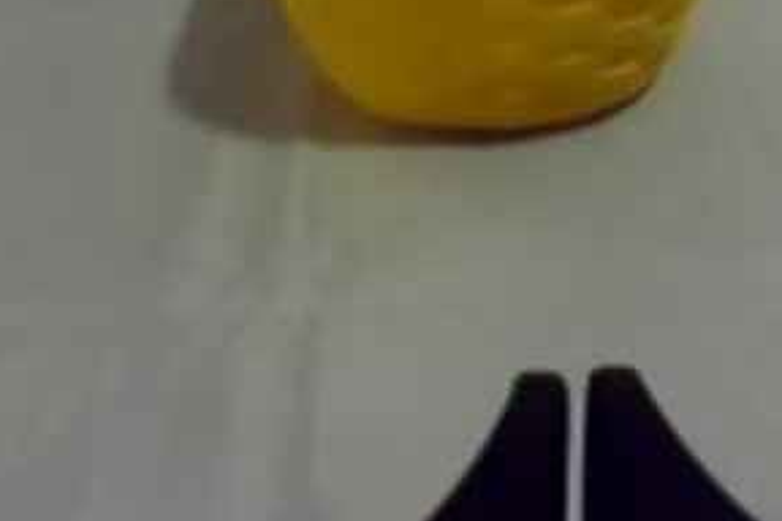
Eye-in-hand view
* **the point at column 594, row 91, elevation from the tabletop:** 0.7 inches
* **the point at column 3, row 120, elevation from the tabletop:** 0.0 inches
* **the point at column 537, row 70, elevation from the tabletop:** 1.4 inches
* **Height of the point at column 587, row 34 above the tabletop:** 1.9 inches
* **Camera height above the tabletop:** 10.9 inches
